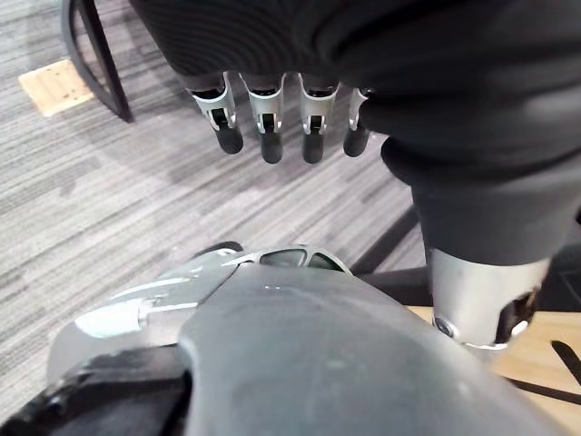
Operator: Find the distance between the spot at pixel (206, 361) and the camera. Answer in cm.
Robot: From the lens, the spot at pixel (206, 361) is about 10.3 centimetres away.
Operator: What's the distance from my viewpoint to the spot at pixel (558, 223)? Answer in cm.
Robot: Seen from the camera, the spot at pixel (558, 223) lies at a depth of 6.6 centimetres.
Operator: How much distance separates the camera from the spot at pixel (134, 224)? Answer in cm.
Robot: Relative to the camera, the spot at pixel (134, 224) sits at a depth of 57.3 centimetres.
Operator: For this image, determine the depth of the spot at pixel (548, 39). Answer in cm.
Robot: The depth at the spot at pixel (548, 39) is 4.2 centimetres.
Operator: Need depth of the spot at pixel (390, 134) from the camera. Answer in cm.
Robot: The camera sees the spot at pixel (390, 134) at a depth of 6.8 centimetres.
